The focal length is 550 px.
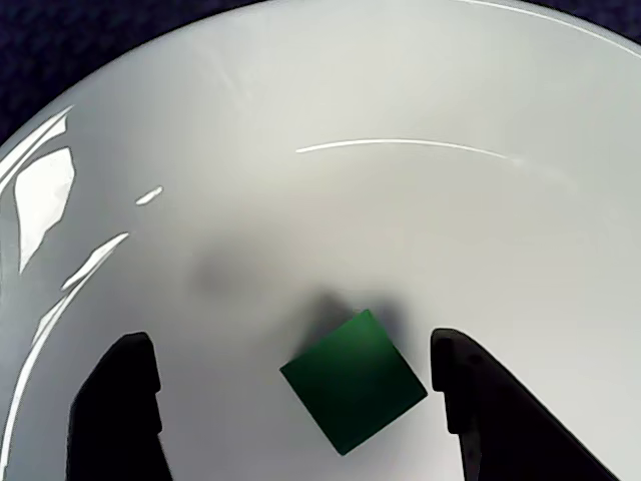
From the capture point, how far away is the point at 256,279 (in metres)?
0.128

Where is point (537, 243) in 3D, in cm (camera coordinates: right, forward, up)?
(4.4, 13.0, -0.1)

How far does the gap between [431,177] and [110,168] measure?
7.6cm

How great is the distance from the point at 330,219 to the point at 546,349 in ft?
0.205

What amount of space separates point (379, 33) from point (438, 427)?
94mm

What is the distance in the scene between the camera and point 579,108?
122 millimetres

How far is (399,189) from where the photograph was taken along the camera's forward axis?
0.130 metres

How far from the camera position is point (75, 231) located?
0.377ft

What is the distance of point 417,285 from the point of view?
0.131 metres

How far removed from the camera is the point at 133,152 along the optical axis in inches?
4.54

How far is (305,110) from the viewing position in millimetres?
124

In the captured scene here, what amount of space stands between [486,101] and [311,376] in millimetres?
74

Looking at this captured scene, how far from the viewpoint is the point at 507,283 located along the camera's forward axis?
5.13 inches

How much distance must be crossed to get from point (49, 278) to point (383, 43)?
0.098 metres

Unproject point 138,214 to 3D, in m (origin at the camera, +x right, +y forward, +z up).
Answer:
(-0.052, 0.120, 0.005)

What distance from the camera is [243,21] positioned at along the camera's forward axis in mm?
112

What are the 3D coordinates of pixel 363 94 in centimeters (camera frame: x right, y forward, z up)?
(0.1, 12.4, 3.3)

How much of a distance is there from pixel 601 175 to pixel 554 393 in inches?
2.22
